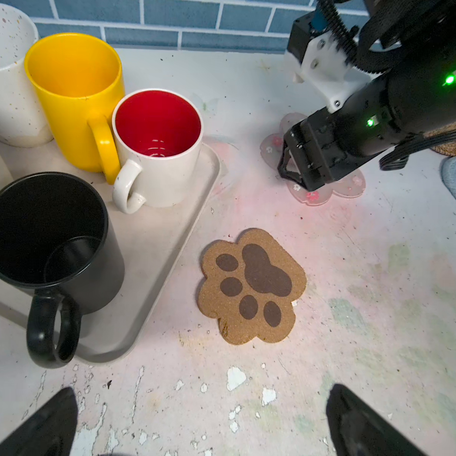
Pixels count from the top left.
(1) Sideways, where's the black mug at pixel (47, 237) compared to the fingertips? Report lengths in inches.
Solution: 5.6 in left
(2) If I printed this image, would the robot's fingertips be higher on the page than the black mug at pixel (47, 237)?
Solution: no
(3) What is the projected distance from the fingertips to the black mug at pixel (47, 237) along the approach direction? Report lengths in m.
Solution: about 0.151 m
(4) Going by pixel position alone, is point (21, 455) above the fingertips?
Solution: no
